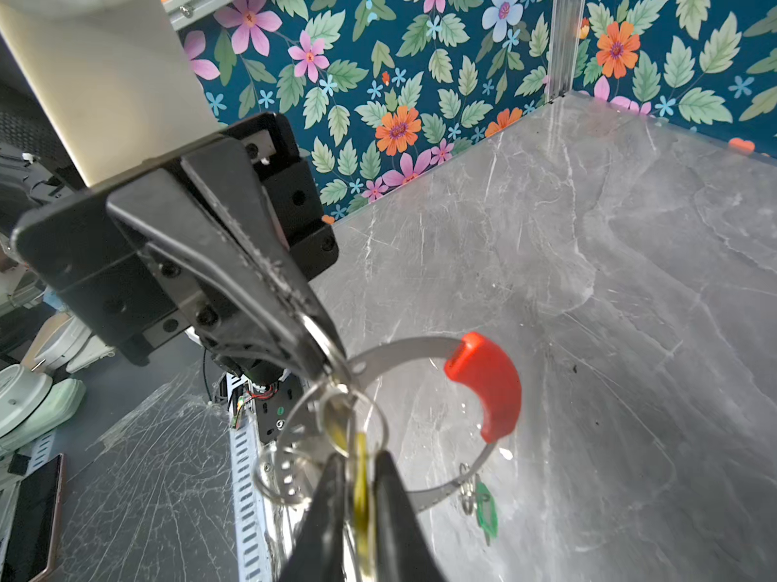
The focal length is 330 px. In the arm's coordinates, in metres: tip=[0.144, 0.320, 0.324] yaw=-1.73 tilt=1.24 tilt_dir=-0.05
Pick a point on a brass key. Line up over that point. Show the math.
Brass key: at (360, 488)
Spot straight below the gripper: (354, 467)
Gap right in the picture ≈ 0.005 m
Gap up in the picture ≈ -0.007 m
Picture right, in the arm's axes = (cos(yaw), sin(yaw)) = (cos(-1.73), sin(-1.73)) = (-0.159, -0.987)
Picture up, in the arm's axes = (-sin(yaw), cos(yaw)) = (0.987, -0.159)
Move = gap right · picture right + gap up · picture up = 0.005 · (-0.159, -0.987) + (-0.007) · (0.987, -0.159) = (-0.008, -0.004) m
Target = tip + move = (0.144, 0.320) + (-0.008, -0.004) = (0.136, 0.316) m
Distance to move = √((-0.008)² + (-0.004)²) = 0.009 m
Already lined up (within 0.02 m)? 0.009 < 0.02, so yes
